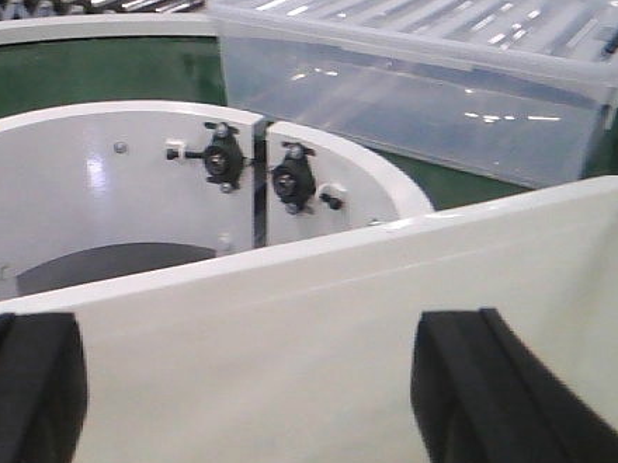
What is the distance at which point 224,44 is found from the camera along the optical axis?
107.4 centimetres

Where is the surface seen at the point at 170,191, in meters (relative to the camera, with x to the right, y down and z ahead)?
(-0.218, -0.062, 1.079)

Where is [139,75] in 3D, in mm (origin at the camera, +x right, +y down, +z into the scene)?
(-321, -297, 1280)

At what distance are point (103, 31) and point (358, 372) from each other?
1.307m

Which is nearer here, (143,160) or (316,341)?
(316,341)

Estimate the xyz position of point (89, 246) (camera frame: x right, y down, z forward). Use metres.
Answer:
(-0.352, 0.025, 1.091)

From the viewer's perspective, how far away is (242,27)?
3.399ft

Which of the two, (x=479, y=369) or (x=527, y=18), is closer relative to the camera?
(x=479, y=369)

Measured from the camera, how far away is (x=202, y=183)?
41.65 inches

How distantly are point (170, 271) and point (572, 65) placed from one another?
0.629 meters

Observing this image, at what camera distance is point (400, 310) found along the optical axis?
0.395 metres

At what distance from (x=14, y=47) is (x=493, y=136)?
3.400 ft

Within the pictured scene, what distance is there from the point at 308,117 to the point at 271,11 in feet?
0.549

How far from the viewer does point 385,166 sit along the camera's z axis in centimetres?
87.8

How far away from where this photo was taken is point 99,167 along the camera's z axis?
104.4 cm

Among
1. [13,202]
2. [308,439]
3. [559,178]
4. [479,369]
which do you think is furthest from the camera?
[13,202]

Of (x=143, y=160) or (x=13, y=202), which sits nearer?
(x=13, y=202)

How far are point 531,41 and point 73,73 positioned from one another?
2.697ft

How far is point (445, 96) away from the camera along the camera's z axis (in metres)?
0.917

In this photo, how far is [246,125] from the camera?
0.992m

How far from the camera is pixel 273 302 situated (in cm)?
35.3

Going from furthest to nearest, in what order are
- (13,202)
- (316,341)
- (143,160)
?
(143,160)
(13,202)
(316,341)

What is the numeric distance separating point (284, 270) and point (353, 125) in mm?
704
